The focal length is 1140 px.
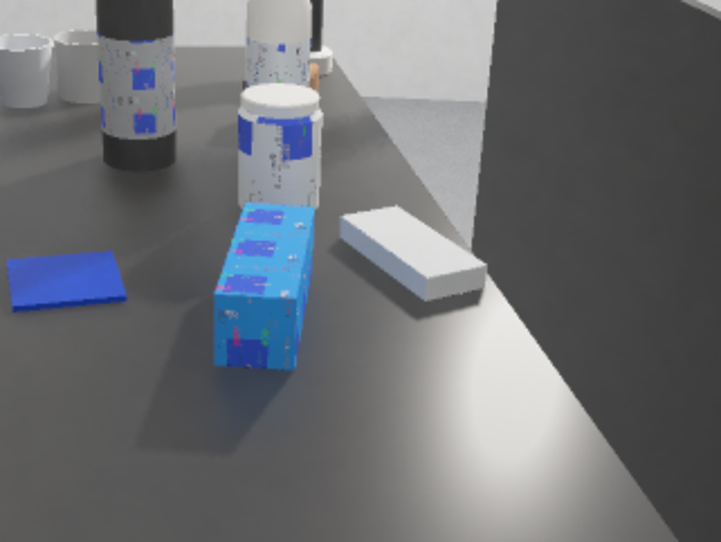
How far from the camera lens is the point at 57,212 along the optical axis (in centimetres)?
122.8

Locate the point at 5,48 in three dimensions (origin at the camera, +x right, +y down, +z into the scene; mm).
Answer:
(-487, -305, 1567)

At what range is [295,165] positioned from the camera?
120.9 cm

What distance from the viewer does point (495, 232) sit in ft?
6.660

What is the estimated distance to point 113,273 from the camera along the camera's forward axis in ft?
3.565

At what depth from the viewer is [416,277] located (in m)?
1.085

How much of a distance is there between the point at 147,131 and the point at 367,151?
0.935 ft

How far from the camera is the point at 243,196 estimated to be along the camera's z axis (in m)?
1.239

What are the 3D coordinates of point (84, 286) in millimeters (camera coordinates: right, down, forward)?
(-257, 15, 1058)

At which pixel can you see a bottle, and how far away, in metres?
[135, 41], 1.286 metres

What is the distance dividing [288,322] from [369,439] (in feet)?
0.417

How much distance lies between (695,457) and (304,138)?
60.1 centimetres

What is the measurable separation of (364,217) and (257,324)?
0.294 meters

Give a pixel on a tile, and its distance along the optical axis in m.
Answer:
[64,282], 1.064 m

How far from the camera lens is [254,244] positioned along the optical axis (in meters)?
1.015

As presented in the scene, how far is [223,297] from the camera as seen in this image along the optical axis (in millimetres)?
924
